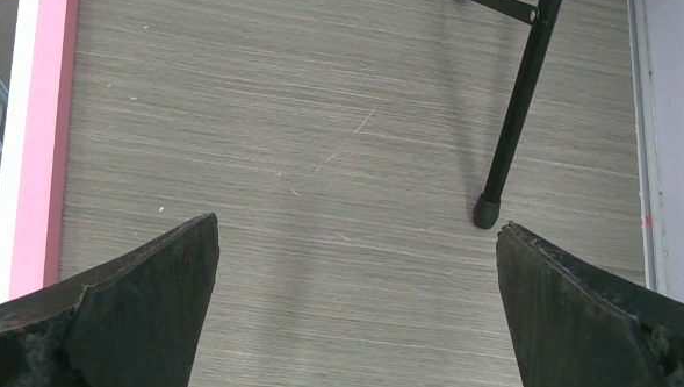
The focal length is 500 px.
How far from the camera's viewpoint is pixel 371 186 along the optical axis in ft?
1.263

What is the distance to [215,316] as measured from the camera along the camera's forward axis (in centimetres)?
34.7

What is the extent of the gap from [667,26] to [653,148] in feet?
0.391

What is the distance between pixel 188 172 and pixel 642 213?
36.2 centimetres

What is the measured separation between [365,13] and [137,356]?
1.258ft

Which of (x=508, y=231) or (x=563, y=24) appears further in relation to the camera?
(x=563, y=24)

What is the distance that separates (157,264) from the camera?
0.365ft

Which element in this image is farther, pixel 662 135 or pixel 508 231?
pixel 662 135

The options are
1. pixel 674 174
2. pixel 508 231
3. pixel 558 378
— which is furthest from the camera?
pixel 674 174

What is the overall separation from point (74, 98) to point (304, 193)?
188mm

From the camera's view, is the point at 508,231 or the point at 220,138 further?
the point at 220,138

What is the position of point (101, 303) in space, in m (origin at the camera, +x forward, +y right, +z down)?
(0.089, -0.041, 0.019)

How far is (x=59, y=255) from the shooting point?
1.144ft

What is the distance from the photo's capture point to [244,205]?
371 millimetres

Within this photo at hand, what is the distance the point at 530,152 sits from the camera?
0.407 metres

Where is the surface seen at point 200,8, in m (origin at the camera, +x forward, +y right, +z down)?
(0.415, -0.117, -0.153)

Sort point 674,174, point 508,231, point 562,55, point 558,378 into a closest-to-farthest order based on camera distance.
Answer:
point 558,378 < point 508,231 < point 674,174 < point 562,55

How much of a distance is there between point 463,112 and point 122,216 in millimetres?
274

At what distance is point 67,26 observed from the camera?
389 mm

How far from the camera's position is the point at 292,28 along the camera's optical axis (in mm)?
418

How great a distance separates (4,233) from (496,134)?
36.5cm

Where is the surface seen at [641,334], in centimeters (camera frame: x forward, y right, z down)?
(7.1, 4.3, 2.0)

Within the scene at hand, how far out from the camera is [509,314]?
13.5cm
